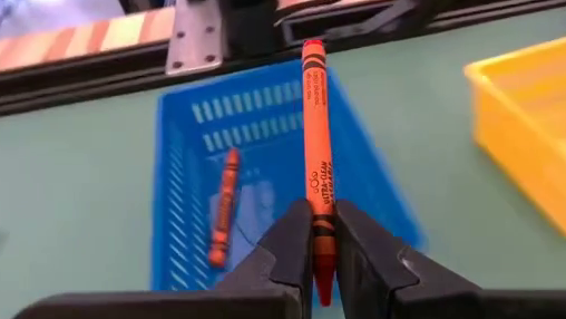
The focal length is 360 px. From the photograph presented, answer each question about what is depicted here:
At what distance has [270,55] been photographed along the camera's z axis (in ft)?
1.048

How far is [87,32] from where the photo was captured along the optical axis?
17.35 inches

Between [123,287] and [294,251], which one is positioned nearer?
[294,251]

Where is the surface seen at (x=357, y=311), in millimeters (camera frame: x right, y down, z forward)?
(16, 32, 77)

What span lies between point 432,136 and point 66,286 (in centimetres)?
25.9

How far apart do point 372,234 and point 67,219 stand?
24.1 centimetres

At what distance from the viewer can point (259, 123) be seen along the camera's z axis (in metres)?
0.256

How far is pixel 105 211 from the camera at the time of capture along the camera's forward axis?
25.1 centimetres

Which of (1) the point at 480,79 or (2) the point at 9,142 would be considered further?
(2) the point at 9,142

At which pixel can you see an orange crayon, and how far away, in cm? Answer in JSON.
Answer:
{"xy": [316, 152], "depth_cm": 10.5}

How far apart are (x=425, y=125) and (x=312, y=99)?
0.183 m

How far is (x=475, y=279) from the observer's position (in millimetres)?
190

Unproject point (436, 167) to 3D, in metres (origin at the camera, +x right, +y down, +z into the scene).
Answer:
(0.104, 0.006, 0.241)

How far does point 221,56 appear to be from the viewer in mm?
322

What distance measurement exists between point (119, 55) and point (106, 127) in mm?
82

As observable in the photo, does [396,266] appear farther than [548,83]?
No

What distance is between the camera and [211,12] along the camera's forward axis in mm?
373

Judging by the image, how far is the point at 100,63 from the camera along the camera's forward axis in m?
0.345
